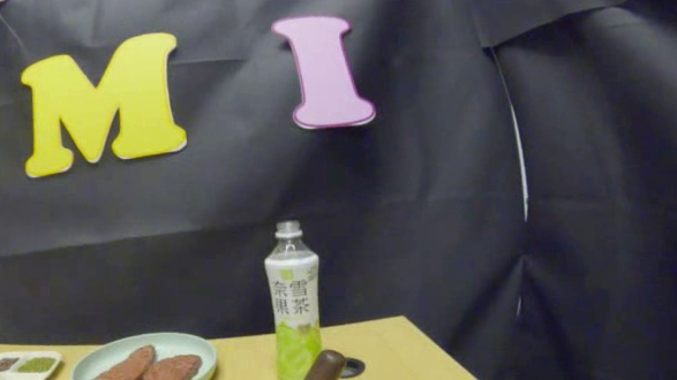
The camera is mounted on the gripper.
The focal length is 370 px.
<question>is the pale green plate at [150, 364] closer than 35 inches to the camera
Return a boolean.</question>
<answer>true</answer>
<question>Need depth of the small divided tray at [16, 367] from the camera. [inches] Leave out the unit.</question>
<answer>13.6</answer>
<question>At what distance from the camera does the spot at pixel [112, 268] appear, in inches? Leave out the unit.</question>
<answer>24.0</answer>
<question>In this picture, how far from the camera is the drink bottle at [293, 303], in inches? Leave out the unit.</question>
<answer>15.2</answer>
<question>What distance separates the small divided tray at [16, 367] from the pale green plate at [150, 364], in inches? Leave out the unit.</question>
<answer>9.8</answer>
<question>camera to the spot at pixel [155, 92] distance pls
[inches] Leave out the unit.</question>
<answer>26.6</answer>
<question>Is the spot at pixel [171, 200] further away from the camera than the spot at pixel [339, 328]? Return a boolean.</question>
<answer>true</answer>
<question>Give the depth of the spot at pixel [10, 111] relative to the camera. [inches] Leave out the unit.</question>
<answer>22.3</answer>
